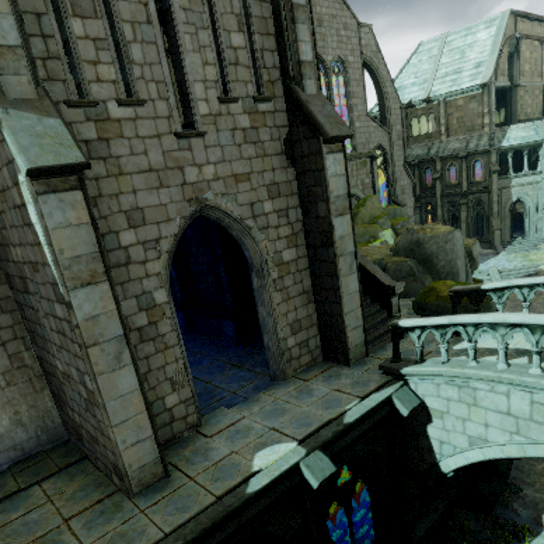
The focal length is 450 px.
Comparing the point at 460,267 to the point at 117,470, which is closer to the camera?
the point at 117,470

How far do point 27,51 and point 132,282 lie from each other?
416 centimetres

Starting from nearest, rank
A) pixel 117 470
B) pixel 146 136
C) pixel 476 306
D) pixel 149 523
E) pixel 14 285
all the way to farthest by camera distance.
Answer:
pixel 149 523
pixel 117 470
pixel 146 136
pixel 14 285
pixel 476 306

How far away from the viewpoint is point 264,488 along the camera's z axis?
315 inches

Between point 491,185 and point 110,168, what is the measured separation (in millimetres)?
40602

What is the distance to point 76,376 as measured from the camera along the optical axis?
28.0ft

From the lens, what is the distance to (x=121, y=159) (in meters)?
9.15

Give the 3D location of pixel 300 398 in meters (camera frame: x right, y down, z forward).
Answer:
(0.73, 3.24, 11.04)

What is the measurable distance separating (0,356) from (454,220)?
47219 mm

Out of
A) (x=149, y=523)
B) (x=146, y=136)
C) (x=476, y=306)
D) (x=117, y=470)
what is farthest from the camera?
(x=476, y=306)

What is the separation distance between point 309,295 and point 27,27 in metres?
8.28

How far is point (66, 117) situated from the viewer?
27.9 ft

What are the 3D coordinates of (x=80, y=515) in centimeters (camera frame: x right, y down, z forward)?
(-360, 459, 804)

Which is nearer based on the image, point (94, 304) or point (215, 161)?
point (94, 304)

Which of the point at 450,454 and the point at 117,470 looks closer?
the point at 117,470

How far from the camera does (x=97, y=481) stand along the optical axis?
8955 millimetres

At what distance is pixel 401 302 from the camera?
662 inches

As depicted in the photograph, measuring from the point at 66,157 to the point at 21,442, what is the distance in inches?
279

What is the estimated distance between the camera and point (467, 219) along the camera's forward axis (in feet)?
145

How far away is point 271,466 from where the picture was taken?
28.0 feet

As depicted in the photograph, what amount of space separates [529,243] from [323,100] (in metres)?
37.8

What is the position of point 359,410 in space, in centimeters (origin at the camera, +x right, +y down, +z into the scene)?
(204, 323, 1003)

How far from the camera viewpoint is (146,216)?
9.50m
